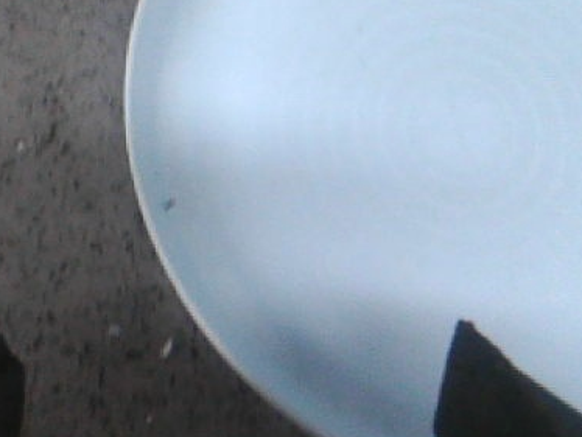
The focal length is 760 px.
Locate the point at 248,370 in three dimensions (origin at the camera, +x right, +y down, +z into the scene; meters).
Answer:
(-0.010, 0.036, 0.177)

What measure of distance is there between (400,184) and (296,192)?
2.9cm

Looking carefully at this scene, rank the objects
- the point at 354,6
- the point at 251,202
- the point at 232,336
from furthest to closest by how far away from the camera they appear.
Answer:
the point at 354,6 → the point at 251,202 → the point at 232,336

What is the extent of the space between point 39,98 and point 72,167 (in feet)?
0.07

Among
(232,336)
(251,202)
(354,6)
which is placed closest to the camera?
(232,336)

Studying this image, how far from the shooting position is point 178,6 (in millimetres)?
200

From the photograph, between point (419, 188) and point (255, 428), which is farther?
point (419, 188)

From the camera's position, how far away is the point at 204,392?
0.19 m

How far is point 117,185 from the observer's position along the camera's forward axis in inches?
7.99

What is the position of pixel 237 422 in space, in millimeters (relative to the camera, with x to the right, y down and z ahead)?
(-13, 51, 191)

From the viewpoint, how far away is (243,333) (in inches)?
7.38

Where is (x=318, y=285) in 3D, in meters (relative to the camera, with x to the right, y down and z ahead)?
(0.007, 0.018, 0.203)

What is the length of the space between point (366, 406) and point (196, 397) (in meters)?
0.04

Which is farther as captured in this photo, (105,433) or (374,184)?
(374,184)

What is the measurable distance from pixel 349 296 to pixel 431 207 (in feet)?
0.11

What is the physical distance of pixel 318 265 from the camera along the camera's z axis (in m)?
0.20

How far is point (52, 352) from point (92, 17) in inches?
3.75

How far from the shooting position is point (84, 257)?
0.644 ft

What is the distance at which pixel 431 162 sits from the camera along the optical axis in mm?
217

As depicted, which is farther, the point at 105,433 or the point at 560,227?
the point at 560,227

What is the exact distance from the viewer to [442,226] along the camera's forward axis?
212mm

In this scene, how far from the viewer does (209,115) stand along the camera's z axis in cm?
21.0
